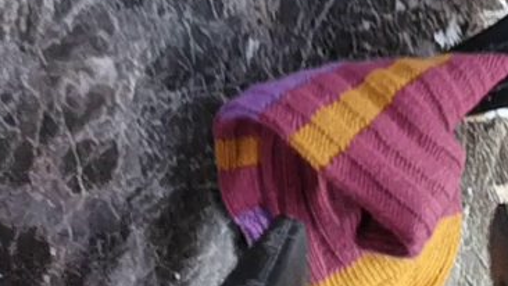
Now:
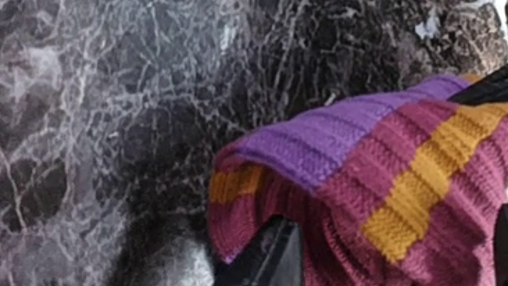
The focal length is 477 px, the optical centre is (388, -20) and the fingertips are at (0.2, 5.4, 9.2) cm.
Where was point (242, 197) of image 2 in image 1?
[247, 169]
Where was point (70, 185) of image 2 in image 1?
[121, 160]
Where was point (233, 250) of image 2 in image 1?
[241, 212]
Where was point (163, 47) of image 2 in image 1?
[197, 56]
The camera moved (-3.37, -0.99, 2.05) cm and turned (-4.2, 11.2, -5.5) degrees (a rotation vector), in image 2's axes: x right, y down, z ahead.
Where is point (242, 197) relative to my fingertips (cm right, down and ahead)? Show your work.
Match in image 1: (247, 169)
Lens distortion: significant, but it mostly cancels in the depth
With the camera's turn undone = (247, 169) rotated by (4.2, -11.2, 5.5) degrees = (126, 124)
Disparity in x = 126 - 242 = -116 px
Pixels from centre = 126 - 388 = -262 px
Depth = (focal length * move right - pixels from centre * move ahead) / disparity = (477 * (-3.37) - (-262) * 2.05) / (-116) = (-1607.49 - (-537.1)) / (-116) = -1070.39 / (-116) = 9.2 cm
Right of the camera ≈ -3.1 cm
Down from the camera ≈ 4.7 cm
From the fingertips = (right, down, depth) - fingertips = (-3.1, 4.7, 9.2) - (0.2, 5.4, 9.2) = (-3.3, -0.7, 0.0) cm
If I closed now, would that point be between the fingertips? maybe
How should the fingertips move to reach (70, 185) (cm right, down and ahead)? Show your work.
Match in image 1: (121, 160)
Lens distortion: significant, but it mostly cancels in the depth
With the camera's turn undone = (121, 160) rotated by (4.2, -11.2, 5.5) degrees = (-27, 110)
Disparity in x = -27 - 70 = -97 px
Pixels from centre = -27 - 388 = -415 px
Depth = (focal length * move right - pixels from centre * move ahead) / disparity = (477 * (-3.37) - (-415) * 2.05) / (-97) = (-1607.49 - (-850.75)) / (-97) = -756.74 / (-97) = 7.8 cm
Right of the camera ≈ -6.7 cm
Down from the camera ≈ 4.3 cm
From the fingertips = (right, down, depth) - fingertips = (-6.7, 4.3, 7.8) - (0.2, 5.4, 9.2) = (-6.9, -1.1, -1.4) cm
If I closed now, would that point be between the fingertips? no
